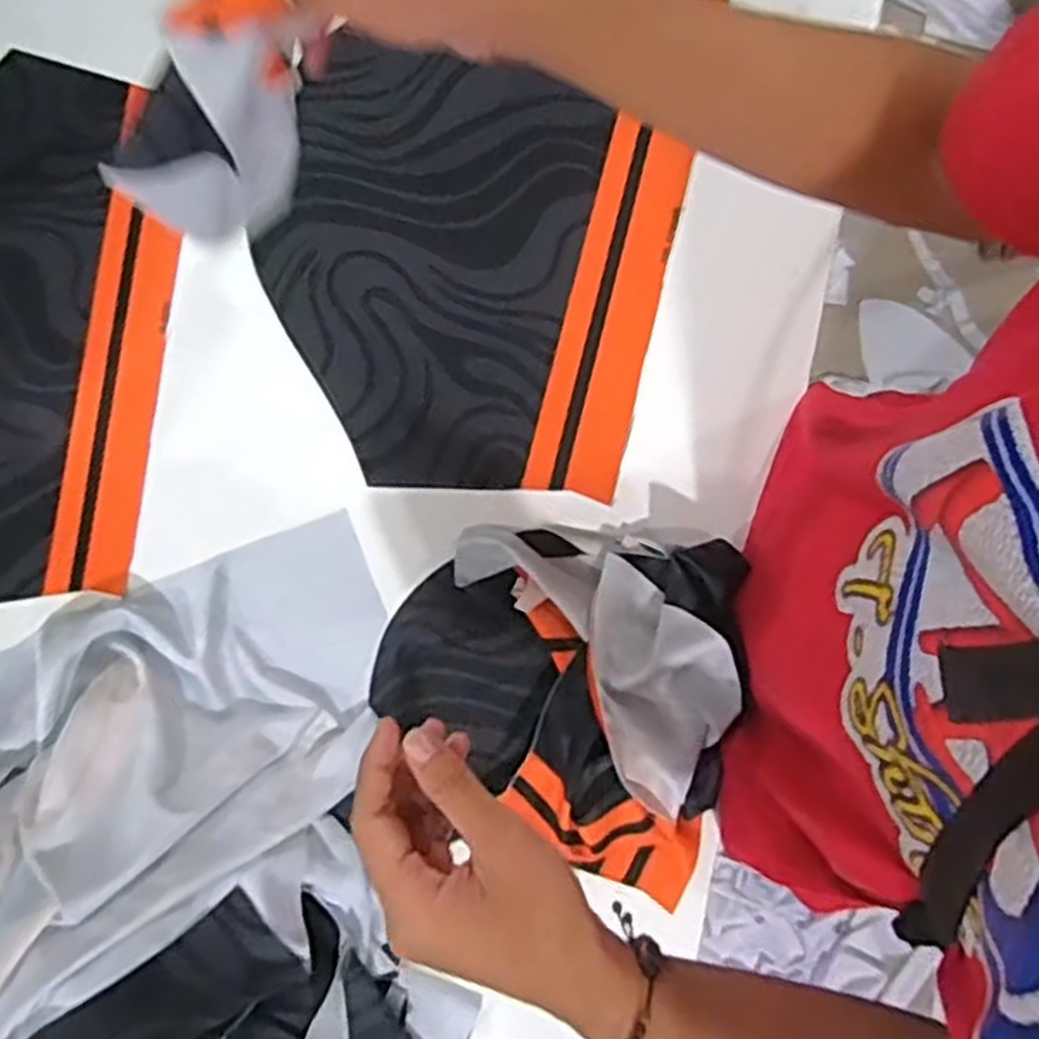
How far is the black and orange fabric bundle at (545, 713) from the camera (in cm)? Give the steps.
Endpoints: (667, 538), (667, 909)
Actual size ≈ 24.1 cm
Apparent size = 909 - 538 = 371 px
Focal length ≈ 910 px
Distance = focal length × actual size / apparent size = 910 × 24.1 / 371 = 59.1 cm
